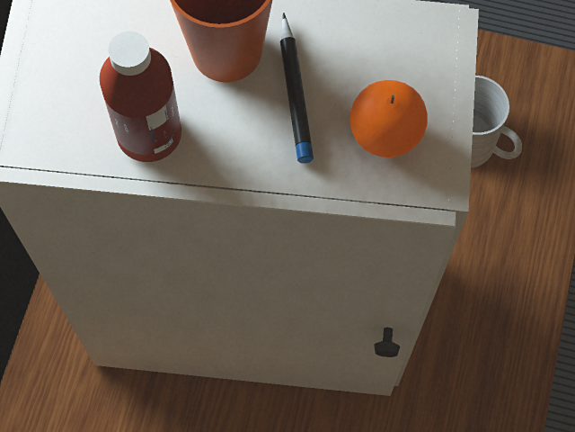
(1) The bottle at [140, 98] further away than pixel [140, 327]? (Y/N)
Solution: N
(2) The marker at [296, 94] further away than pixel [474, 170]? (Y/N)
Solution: N
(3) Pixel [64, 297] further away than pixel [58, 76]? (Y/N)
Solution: Y
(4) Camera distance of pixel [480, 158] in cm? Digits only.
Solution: 163
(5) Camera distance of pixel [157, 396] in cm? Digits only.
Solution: 153
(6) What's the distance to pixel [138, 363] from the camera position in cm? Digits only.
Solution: 150
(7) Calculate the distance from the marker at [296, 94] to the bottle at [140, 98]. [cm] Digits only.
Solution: 16
